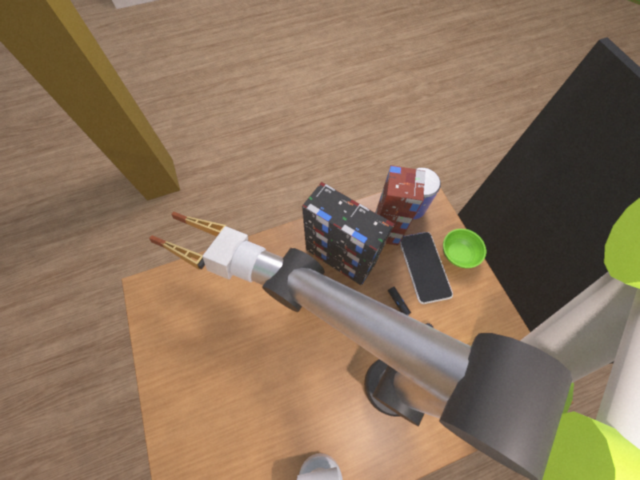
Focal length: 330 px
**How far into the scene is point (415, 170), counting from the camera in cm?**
60.4 centimeters

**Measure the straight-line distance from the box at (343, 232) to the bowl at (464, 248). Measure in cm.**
35.6 centimeters

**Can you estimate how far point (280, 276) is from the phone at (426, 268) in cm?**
34.7 centimeters

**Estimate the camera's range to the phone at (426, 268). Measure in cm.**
73.4 centimeters

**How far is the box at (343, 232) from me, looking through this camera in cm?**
55.5 centimeters

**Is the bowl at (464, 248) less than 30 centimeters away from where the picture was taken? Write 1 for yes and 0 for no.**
0

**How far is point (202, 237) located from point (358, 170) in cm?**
97.1 centimeters

